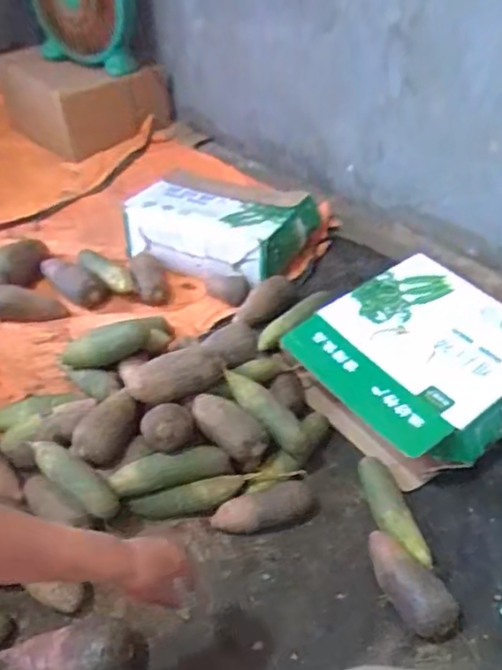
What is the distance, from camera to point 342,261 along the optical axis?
1404mm

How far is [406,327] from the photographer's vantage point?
1.052m

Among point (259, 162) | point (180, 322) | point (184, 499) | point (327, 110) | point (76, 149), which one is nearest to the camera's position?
point (184, 499)

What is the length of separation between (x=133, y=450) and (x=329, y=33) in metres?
0.989

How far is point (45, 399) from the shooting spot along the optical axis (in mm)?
1036

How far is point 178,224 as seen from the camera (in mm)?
1309

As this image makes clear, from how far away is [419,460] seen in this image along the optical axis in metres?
0.921

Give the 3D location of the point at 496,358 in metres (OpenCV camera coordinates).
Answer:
(0.404, 0.043, 0.961)

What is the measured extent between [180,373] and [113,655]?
431 mm

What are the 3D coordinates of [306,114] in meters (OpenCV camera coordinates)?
(0.140, -0.519, 1.583)

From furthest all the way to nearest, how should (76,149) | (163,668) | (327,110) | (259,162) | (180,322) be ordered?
(76,149) → (259,162) → (327,110) → (180,322) → (163,668)

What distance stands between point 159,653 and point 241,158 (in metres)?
1.271

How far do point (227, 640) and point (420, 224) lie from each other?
1038mm

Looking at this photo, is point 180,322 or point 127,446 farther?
point 180,322

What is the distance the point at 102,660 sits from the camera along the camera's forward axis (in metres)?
0.674

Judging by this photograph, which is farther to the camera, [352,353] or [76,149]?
[76,149]

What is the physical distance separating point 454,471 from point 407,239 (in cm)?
67.8

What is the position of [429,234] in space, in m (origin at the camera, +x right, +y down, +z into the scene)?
(0.416, -0.218, 1.418)

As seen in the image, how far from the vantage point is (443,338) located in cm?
101.1

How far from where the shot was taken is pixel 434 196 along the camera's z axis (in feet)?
4.491

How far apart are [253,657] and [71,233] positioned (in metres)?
1.044

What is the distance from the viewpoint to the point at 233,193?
1.396m

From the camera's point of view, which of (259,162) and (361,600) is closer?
(361,600)
